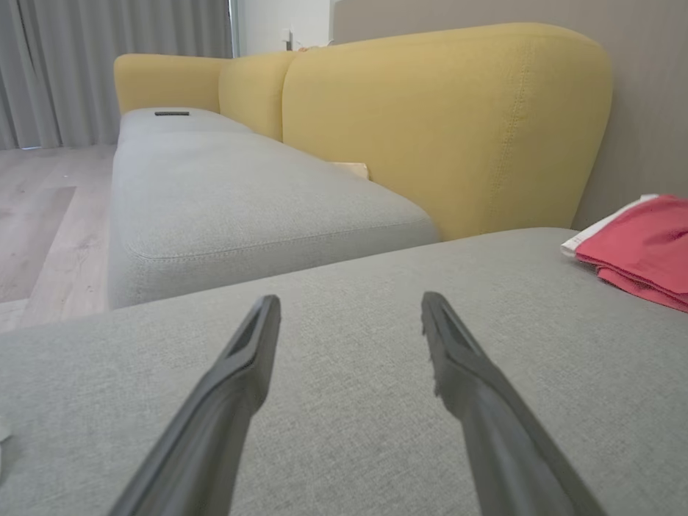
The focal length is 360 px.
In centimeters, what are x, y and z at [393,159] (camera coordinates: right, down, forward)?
(12.1, -23.8, 88.0)

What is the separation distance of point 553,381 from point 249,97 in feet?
6.417

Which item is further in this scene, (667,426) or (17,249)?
(17,249)

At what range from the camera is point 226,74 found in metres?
2.253

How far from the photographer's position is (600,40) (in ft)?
2.390

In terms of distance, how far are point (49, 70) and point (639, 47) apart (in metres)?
3.704

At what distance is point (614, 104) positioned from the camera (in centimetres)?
72.1

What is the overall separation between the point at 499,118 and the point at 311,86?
0.813 m

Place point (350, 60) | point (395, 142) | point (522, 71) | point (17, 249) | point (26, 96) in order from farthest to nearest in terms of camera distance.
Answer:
1. point (26, 96)
2. point (17, 249)
3. point (350, 60)
4. point (395, 142)
5. point (522, 71)

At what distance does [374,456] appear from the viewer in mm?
169

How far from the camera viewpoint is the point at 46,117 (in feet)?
9.390

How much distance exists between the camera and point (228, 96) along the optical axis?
226.8 centimetres

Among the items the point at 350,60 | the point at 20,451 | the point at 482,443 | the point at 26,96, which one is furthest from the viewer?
the point at 26,96

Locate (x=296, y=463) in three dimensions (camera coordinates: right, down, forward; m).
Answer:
(-0.022, 0.097, 0.164)

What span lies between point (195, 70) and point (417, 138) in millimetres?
2243

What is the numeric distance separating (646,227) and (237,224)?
1.701ft

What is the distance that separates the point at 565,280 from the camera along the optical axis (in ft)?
1.198

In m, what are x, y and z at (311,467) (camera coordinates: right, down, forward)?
(-0.015, 0.098, 0.163)

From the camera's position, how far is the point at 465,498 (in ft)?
0.500

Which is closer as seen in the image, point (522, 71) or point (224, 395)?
point (224, 395)

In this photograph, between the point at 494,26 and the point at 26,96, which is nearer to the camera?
the point at 494,26

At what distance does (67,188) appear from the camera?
1.904m

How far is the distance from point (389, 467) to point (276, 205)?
499 mm
